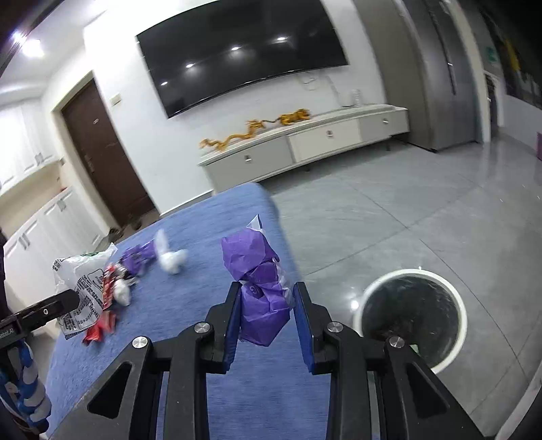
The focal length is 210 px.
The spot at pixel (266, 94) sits 138cm from the camera.
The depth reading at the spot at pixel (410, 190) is 103cm.
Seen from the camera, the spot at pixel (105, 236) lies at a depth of 215cm.
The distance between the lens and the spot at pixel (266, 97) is 139cm.
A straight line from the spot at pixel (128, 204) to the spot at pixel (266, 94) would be 206cm long.
